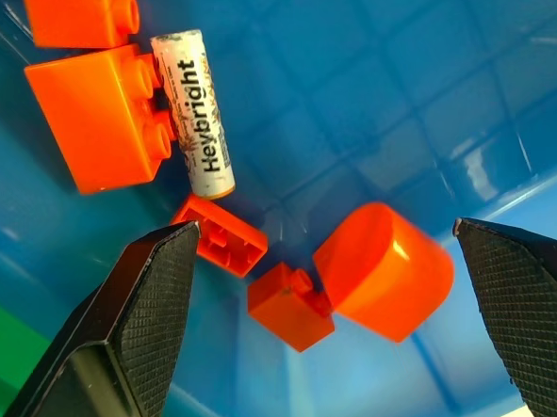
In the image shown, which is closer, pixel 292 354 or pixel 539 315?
pixel 539 315

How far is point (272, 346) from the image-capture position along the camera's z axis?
13.6 centimetres

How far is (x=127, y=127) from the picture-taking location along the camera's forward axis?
0.08 metres

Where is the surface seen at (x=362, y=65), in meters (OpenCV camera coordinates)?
(0.026, -0.045, 0.116)

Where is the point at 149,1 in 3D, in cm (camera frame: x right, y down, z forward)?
(-3.4, -5.5, 9.7)

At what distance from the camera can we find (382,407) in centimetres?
11.8

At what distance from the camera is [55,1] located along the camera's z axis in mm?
79

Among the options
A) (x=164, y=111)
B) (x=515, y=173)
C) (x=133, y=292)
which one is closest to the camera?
(x=133, y=292)

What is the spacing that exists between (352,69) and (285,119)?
2.6 cm

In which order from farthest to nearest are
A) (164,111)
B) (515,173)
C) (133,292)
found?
(515,173)
(164,111)
(133,292)

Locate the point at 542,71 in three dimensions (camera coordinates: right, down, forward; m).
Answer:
(0.089, -0.046, 0.125)

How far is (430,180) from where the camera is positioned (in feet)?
0.45

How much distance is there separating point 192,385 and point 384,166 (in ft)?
0.31

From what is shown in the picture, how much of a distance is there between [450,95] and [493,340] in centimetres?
7.9

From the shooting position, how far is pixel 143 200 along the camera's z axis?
0.382 feet

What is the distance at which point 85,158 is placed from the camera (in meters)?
0.08

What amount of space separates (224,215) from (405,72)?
74 mm

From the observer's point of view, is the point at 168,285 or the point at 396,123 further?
the point at 396,123

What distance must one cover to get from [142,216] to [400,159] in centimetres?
8.9

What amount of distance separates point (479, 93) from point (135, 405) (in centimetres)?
13.3

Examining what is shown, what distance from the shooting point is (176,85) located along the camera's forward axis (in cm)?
9.7

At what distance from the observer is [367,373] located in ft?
0.42

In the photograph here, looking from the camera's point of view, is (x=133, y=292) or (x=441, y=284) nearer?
(x=133, y=292)
